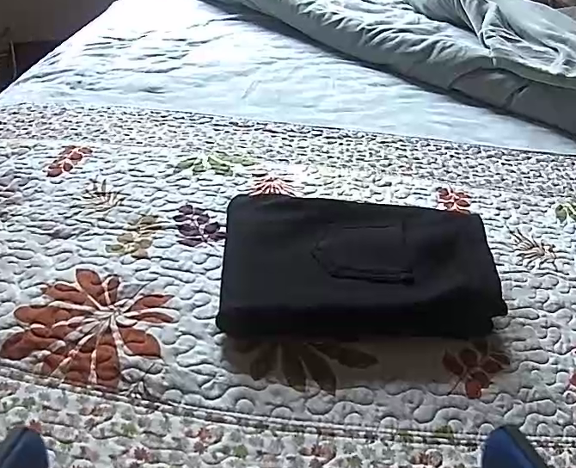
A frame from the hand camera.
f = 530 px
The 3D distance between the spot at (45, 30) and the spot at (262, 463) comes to 2527 mm.
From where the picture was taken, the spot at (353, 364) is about 517 mm away.
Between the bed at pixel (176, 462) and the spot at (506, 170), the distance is 769 mm.
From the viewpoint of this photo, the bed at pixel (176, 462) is 416 mm away.
